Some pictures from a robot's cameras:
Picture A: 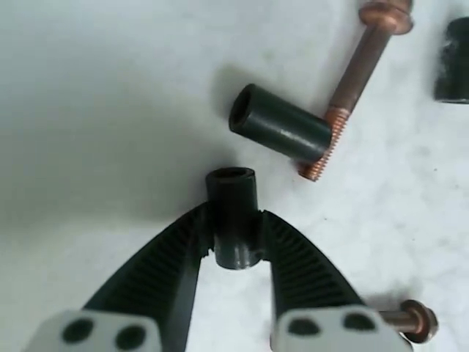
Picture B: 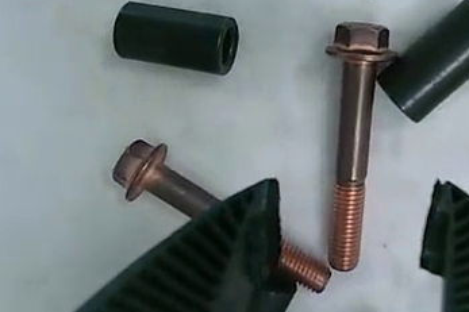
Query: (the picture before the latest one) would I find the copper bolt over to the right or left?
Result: right
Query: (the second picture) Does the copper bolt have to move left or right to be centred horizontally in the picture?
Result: right
